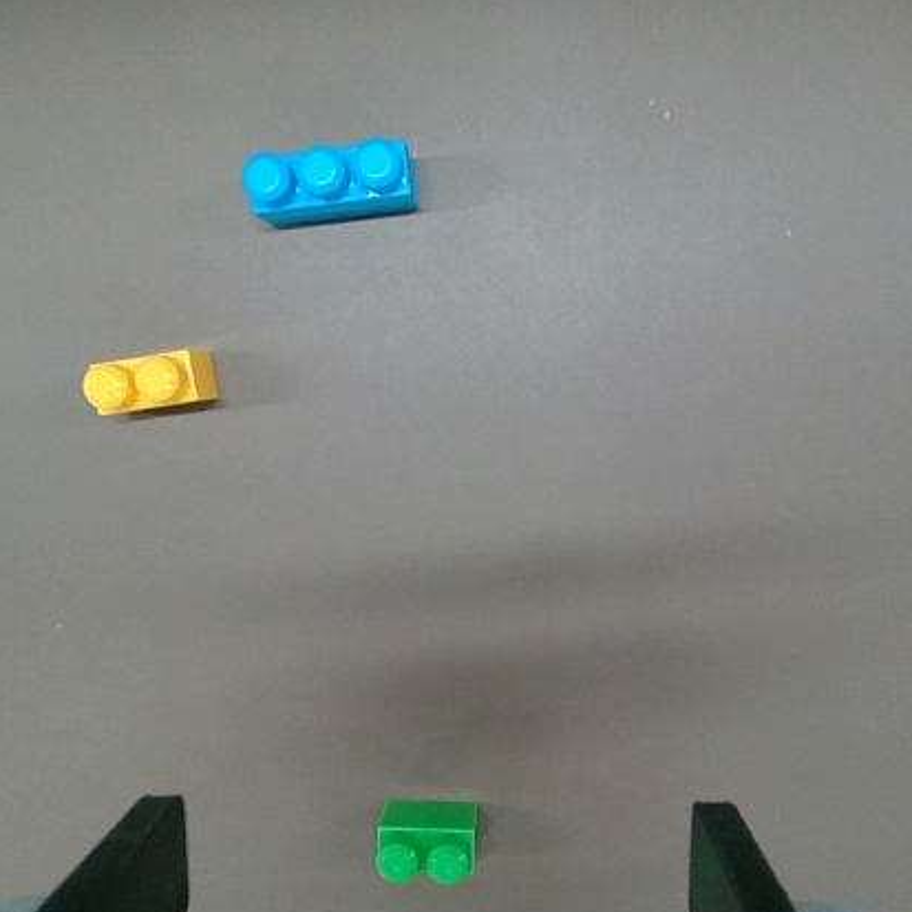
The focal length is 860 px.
> Longest side of the yellow block — how long?
1: 4.5 cm
2: 7.3 cm
2
> With the gripper opened to 1.5 cm, will the yellow block fit between the fingers?
1: No
2: Yes
1
> Would you mind estimating how wide the green two-stud brick @ (425, 838) is?
1: 6.1 cm
2: 9.2 cm
1
> What is the distance between the camera and the blue brick @ (316, 186)?
1: 23.2 cm
2: 33.4 cm
3: 47.9 cm
3
